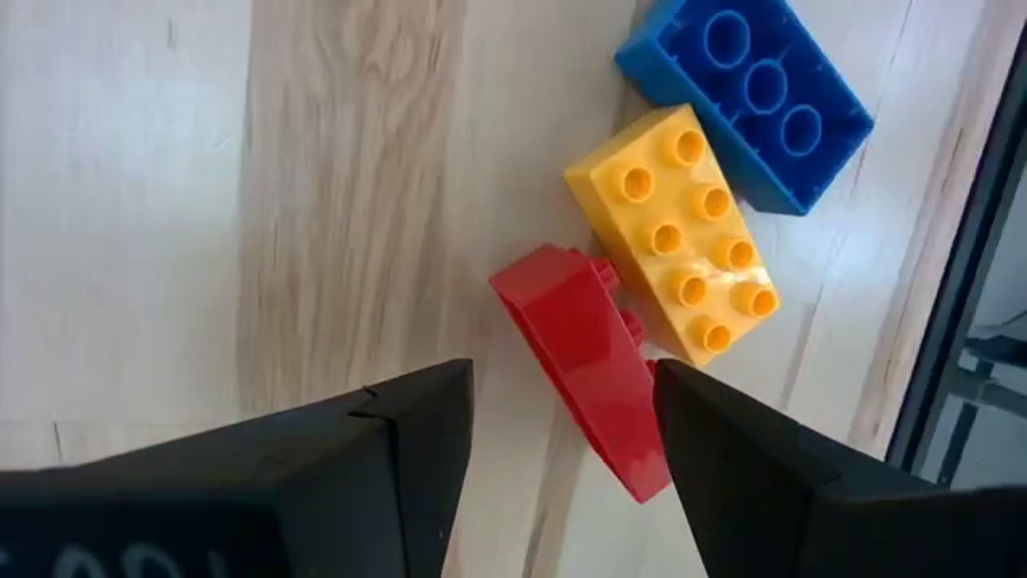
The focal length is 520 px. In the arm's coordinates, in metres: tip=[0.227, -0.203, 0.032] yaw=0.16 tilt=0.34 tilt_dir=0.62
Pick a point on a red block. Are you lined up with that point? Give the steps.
Red block: pixel (581, 362)
Going straight down, the gripper lands at: (548, 367)
Error right in the picture ≈ 0.007 m
Error up in the picture ≈ 0.002 m
Picture right, in the arm's axes = (cos(yaw), sin(yaw)) = (cos(0.16), sin(0.16)) = (0.987, 0.159)
Picture up, in the arm's axes = (-sin(yaw), cos(yaw)) = (-0.159, 0.987)
Move = error right * picture right + error up * picture up = 0.007 * (0.987, 0.159) + 0.002 * (-0.159, 0.987) = (0.007, 0.003) m
Goal = tip + move = (0.227, -0.203) + (0.007, 0.003) = (0.234, -0.200) m
Distance to move = sqrt(0.007^2 + 0.003^2) = 0.008 m
Lined up (within 0.02 m)? 0.008 < 0.02, so yes
